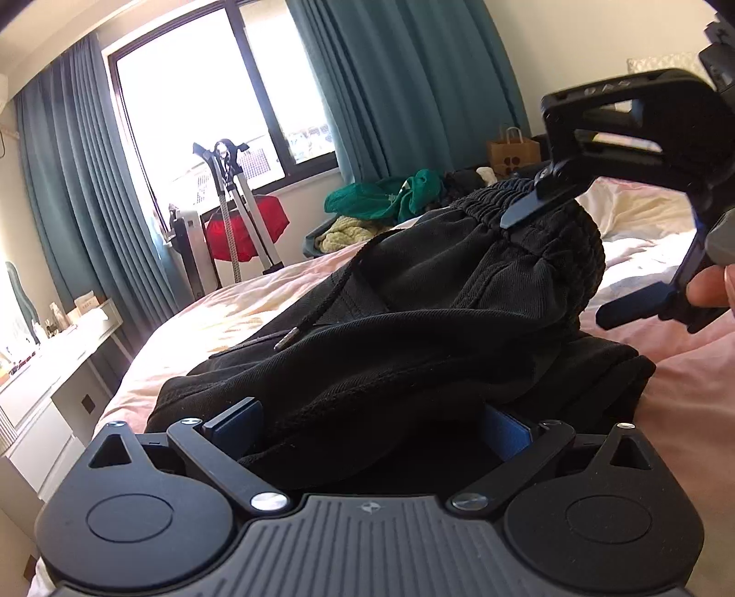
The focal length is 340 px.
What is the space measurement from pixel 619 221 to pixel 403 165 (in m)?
1.48

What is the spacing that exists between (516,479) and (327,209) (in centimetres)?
171.0

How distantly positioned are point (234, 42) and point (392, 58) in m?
0.99

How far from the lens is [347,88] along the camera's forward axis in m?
1.54

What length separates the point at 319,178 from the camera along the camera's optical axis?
1793 mm

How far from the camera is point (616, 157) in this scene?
0.10 metres

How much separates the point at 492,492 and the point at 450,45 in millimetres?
2348

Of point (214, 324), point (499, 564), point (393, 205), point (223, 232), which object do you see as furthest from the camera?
point (393, 205)

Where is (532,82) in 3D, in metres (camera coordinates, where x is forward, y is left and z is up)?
(1.617, -1.030, 1.502)

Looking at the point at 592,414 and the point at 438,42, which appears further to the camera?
the point at 438,42

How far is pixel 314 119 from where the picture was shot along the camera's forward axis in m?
1.75

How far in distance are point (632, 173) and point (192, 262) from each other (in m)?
1.17

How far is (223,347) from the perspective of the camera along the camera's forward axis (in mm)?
500

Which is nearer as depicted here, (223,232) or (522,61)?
(223,232)

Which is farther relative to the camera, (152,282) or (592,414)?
(152,282)

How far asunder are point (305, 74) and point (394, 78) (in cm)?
53.6

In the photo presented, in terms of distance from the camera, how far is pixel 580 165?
0.368 ft

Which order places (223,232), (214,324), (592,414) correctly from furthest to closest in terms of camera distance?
(223,232), (214,324), (592,414)

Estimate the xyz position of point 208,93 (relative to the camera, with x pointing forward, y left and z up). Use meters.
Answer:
(1.582, 0.986, 1.373)

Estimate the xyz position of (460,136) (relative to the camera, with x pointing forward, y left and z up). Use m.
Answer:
(1.802, -0.535, 1.097)

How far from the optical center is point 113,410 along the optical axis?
409mm

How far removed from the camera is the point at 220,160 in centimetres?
113.2

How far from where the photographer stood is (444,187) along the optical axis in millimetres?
1465
